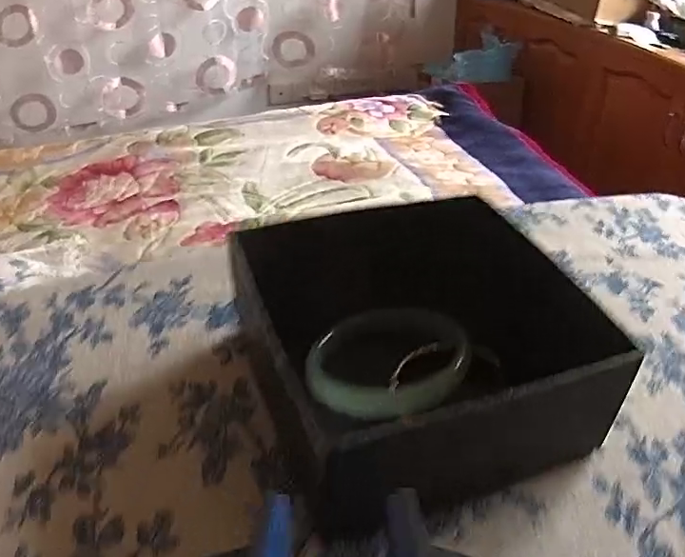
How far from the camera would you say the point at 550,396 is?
182 mm

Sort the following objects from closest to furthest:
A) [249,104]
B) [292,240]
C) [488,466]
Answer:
1. [488,466]
2. [292,240]
3. [249,104]

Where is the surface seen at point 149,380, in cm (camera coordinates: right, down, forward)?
(-8.9, 4.6, 25.8)

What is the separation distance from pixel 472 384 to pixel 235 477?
0.351 ft

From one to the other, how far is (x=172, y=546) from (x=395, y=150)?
1114 millimetres

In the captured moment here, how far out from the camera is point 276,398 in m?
0.211

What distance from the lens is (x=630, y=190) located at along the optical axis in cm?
154.8

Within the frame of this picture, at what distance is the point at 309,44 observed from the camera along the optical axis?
6.656 feet

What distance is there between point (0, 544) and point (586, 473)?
0.239 meters

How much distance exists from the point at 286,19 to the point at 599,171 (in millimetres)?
1180

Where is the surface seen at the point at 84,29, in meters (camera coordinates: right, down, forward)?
(-0.851, -0.861, 1.710)

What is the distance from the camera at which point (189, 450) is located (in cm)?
22.5

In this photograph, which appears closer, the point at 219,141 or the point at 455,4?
the point at 219,141

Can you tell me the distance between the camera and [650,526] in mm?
194

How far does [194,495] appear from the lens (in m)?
0.207

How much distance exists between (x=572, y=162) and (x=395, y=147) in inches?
31.96

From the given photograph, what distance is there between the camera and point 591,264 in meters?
0.351

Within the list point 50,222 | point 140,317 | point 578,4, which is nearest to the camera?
point 140,317

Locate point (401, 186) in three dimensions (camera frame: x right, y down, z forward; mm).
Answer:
(107, -172, 1073)

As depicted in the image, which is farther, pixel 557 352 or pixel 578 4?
pixel 578 4

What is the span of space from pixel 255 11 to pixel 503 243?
6.317 feet

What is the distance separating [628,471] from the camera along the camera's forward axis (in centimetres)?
21.8

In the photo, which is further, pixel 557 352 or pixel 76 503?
pixel 557 352
